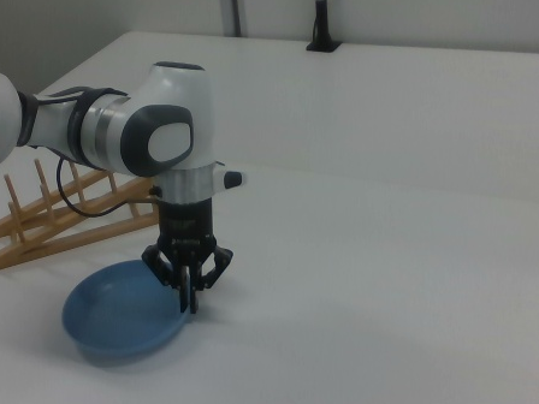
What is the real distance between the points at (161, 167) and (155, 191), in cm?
8.1
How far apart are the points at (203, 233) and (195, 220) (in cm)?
2.6
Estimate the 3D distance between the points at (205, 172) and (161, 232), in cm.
10.8
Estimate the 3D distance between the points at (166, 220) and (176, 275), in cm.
9.2
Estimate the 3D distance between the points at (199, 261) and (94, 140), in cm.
24.6
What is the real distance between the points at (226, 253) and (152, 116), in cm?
25.3
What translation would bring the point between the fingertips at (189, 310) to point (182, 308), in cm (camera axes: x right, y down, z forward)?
-1.0, -0.5, -1.2
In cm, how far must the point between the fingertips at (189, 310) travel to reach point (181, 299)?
2.7
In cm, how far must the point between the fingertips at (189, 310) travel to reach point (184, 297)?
2.7
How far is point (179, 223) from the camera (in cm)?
97.4
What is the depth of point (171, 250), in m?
1.010
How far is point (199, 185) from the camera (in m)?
0.956
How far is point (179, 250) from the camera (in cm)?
101.7
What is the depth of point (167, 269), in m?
1.053
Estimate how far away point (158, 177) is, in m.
0.957
